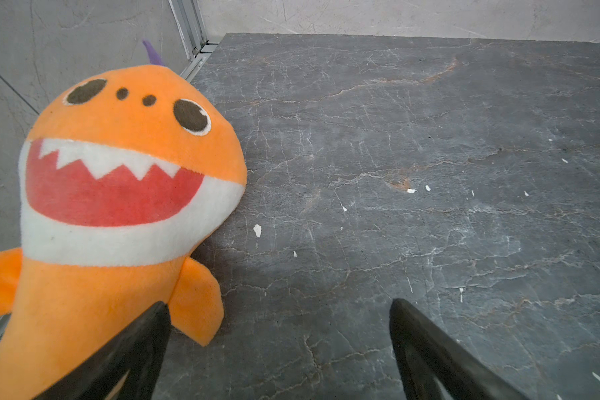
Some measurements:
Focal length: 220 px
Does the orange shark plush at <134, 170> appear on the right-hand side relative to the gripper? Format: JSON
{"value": false}
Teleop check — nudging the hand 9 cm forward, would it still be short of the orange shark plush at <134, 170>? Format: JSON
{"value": false}
